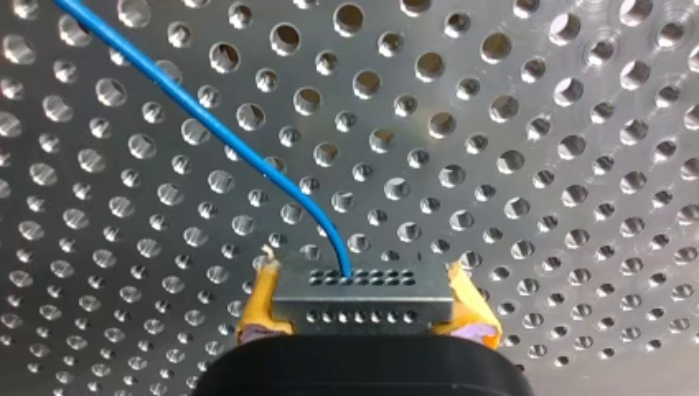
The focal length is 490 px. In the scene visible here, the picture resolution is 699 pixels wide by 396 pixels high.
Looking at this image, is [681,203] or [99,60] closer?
[99,60]

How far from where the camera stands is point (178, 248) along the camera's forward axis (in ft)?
0.645

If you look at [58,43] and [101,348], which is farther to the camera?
[101,348]

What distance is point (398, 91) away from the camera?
6.26 inches

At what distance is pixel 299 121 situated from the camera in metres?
0.165

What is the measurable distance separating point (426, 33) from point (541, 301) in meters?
0.122

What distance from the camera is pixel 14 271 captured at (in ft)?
0.675

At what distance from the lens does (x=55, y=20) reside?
149 mm

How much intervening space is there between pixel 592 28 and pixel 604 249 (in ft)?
0.294

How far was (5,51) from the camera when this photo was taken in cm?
15.4

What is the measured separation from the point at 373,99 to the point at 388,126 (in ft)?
0.034

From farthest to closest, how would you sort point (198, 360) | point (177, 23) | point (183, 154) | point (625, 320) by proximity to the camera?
point (198, 360), point (625, 320), point (183, 154), point (177, 23)

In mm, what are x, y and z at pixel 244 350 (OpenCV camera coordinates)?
(-18, 23, 83)

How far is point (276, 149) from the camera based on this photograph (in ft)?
0.562

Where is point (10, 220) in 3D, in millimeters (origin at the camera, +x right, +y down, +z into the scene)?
(-131, 3, 191)

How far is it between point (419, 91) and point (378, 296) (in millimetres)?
77

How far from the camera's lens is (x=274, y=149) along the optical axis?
17.1 cm
